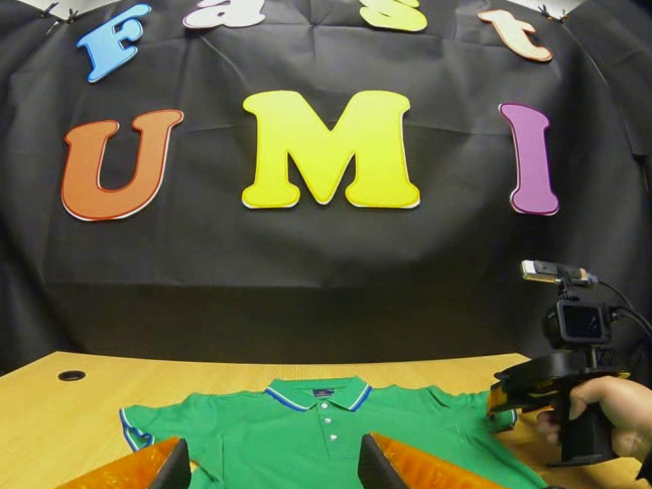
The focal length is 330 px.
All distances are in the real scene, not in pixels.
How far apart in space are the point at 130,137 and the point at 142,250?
0.314 meters

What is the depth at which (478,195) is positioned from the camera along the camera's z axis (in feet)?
2.115

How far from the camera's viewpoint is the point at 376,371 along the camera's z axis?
58.0cm

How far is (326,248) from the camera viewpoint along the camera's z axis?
0.625 meters

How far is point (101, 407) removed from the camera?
343 mm

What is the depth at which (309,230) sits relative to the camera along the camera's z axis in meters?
0.627

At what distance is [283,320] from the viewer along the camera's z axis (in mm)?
622

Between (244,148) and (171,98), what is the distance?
0.254 meters

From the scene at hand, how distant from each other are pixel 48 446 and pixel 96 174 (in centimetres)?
63.9

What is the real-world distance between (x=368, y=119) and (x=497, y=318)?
0.570m

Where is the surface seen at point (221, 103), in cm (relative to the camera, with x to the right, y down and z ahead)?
(-21.9, -37.4, 64.4)

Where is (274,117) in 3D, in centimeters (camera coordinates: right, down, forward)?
(-9.9, -31.4, 64.2)

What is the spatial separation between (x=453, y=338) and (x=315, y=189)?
1.529ft

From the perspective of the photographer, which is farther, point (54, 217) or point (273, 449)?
point (54, 217)

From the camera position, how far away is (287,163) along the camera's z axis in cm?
63.5

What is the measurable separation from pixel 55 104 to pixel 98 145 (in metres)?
0.282

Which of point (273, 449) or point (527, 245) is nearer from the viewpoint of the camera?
point (273, 449)

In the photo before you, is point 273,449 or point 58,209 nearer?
point 273,449

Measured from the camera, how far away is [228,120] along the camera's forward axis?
642mm

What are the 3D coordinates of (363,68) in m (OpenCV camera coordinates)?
(0.105, -0.485, 0.669)

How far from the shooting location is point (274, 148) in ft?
2.085
